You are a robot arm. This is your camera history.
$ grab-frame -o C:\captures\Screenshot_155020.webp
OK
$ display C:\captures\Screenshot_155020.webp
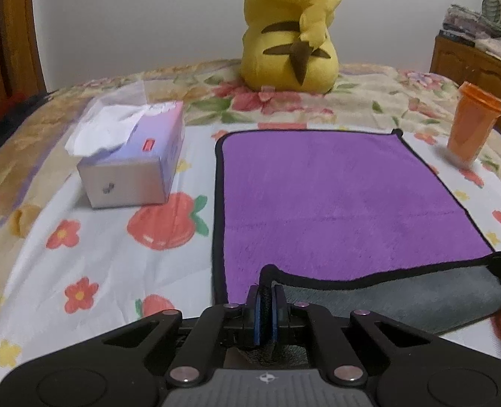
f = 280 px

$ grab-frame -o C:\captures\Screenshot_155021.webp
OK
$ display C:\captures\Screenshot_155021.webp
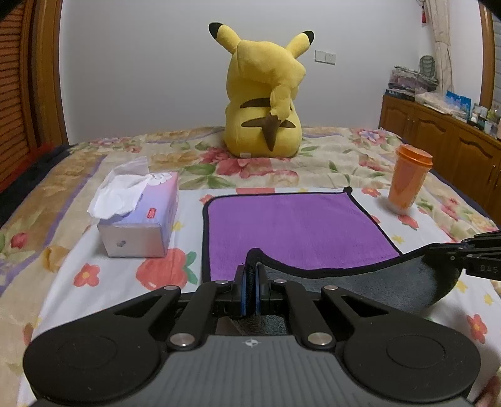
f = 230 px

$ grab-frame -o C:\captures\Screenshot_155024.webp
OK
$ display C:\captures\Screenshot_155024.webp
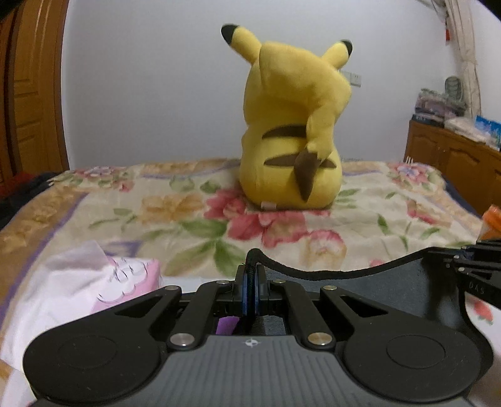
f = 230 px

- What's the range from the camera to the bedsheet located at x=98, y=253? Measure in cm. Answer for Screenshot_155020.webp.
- 22.0 cm
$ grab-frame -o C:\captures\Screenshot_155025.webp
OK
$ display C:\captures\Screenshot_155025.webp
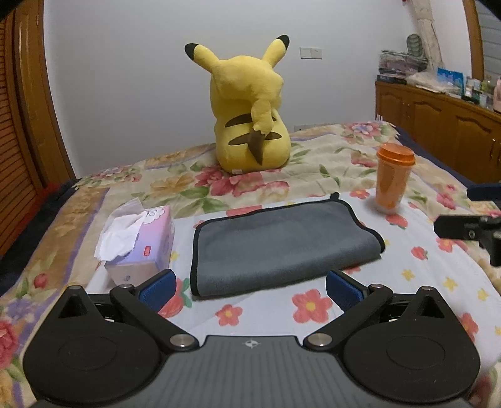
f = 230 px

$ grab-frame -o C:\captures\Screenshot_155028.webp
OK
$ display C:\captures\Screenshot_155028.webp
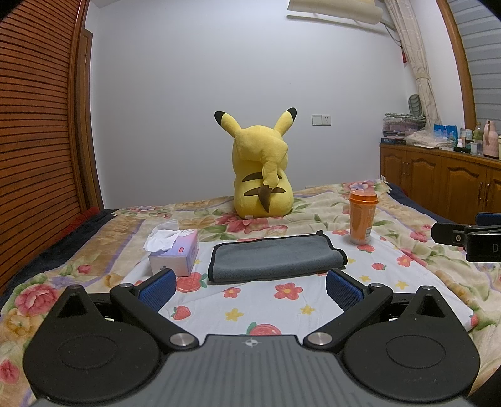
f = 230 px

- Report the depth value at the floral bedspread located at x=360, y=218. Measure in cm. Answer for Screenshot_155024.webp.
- 46.1 cm
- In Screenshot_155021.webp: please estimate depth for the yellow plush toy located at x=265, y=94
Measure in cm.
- 57.0 cm
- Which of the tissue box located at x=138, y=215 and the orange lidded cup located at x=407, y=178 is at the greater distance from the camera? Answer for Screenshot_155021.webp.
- The orange lidded cup
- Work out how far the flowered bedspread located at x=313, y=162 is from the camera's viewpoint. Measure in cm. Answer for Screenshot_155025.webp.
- 69.4 cm
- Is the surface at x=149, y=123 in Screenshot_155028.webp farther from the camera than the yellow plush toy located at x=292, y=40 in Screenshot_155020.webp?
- Yes
